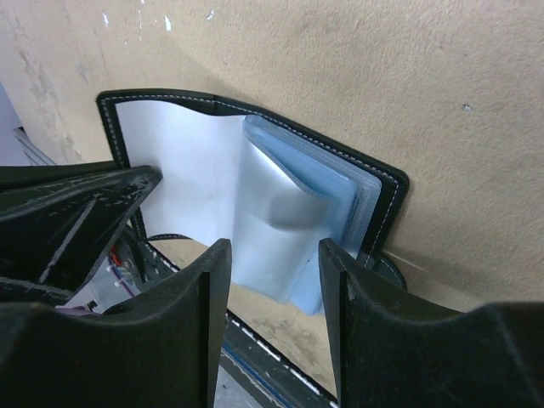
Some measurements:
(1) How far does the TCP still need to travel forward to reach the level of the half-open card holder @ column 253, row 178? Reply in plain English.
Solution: Looking down the gripper's axis, the fingertips are behind the half-open card holder by 0.030 metres.
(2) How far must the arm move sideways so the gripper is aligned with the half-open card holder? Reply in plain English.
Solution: The left-right offset of the half-open card holder with respect to the end effector is 0.010 metres left.
